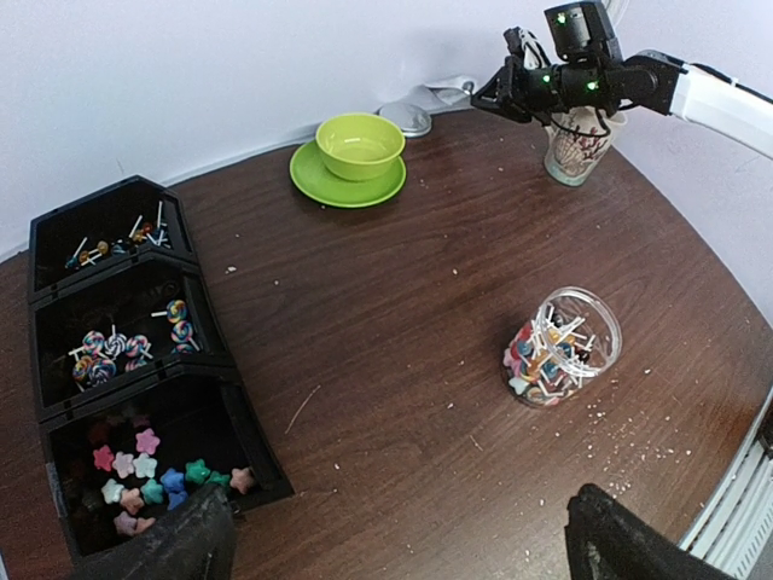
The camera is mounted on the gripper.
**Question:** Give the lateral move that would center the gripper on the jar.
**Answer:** right by 167 mm

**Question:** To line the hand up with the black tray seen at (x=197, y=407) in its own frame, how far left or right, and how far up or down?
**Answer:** left by 183 mm; down by 136 mm

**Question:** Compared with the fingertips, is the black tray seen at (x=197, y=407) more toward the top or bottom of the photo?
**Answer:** top

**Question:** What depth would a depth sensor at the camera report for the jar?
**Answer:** 373 mm

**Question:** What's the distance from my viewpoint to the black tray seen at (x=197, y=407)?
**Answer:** 330 mm

